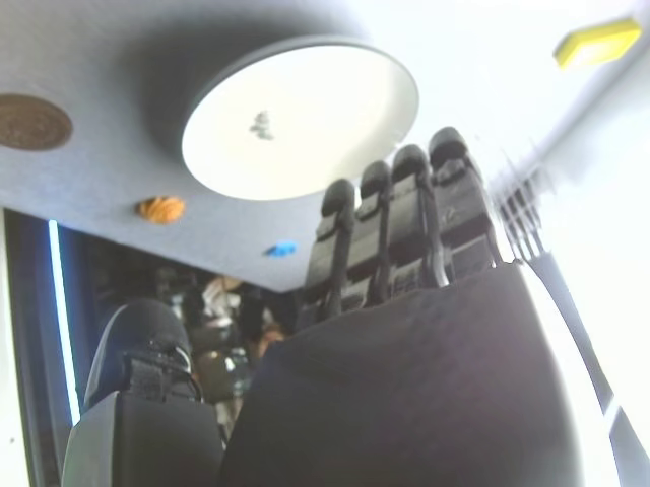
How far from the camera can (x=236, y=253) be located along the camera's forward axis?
22.67 inches

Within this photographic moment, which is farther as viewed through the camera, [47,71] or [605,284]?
[605,284]

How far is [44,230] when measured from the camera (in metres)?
0.532

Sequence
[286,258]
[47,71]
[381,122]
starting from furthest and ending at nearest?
[286,258]
[381,122]
[47,71]

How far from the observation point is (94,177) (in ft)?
0.898

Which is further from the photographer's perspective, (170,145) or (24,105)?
(170,145)

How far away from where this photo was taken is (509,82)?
0.331m

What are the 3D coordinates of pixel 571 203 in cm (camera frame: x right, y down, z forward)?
(37.0, -9.2, 55.2)

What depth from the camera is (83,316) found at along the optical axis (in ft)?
1.794

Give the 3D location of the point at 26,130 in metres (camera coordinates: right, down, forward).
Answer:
(-0.197, -0.079, 0.199)

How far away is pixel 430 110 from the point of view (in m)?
0.335

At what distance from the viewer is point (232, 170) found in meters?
0.303

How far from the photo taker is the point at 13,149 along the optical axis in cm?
21.6

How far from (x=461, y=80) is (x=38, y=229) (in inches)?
25.34

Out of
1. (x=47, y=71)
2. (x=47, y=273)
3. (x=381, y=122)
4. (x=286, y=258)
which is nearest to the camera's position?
(x=47, y=71)

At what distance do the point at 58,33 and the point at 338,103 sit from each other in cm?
18.5

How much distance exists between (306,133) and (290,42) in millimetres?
121

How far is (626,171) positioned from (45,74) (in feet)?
1.983

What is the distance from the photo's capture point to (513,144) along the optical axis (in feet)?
1.592

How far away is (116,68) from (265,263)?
20.47 inches

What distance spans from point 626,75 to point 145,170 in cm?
53.8

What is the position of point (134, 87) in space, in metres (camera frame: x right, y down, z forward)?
(-0.134, -0.108, 0.208)

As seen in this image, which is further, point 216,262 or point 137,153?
point 216,262
